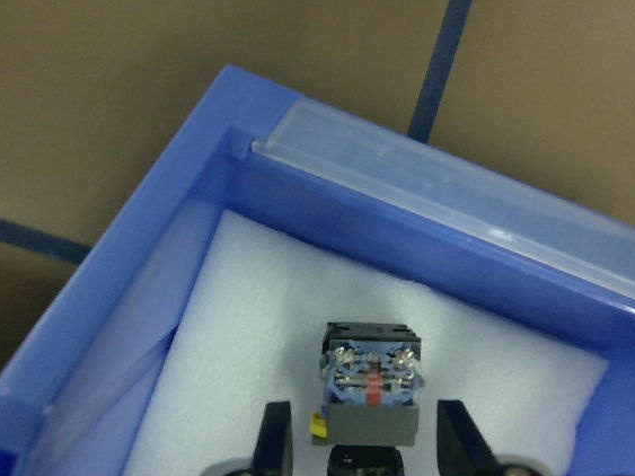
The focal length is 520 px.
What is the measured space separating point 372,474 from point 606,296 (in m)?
0.100

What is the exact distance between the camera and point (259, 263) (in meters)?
0.211

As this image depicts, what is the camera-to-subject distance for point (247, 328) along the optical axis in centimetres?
21.3

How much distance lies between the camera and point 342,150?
17.8 centimetres

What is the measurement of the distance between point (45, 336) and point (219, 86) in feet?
0.331

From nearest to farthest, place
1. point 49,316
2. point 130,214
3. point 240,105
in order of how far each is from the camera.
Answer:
point 49,316 < point 130,214 < point 240,105

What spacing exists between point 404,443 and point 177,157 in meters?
0.120

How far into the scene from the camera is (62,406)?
0.112 meters

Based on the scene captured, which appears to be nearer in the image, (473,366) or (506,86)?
(473,366)

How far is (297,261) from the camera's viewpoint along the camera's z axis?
0.211m

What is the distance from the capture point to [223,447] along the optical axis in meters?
0.216

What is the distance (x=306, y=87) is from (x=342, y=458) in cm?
15.5

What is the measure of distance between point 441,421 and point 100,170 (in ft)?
0.585

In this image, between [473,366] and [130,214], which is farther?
[473,366]

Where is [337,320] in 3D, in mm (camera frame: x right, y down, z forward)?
(8, 34, 214)

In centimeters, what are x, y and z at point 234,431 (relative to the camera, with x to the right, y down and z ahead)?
(-3.4, 8.0, 21.6)

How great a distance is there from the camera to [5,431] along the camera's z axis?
0.337ft

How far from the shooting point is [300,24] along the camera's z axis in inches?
9.20

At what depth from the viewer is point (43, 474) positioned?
4.59 inches

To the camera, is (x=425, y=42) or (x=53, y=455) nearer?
(x=53, y=455)

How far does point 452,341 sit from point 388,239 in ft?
0.190

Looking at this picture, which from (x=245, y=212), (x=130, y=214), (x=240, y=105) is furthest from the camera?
(x=245, y=212)

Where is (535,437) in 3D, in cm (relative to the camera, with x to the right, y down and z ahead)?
(9.1, 8.4, 21.8)
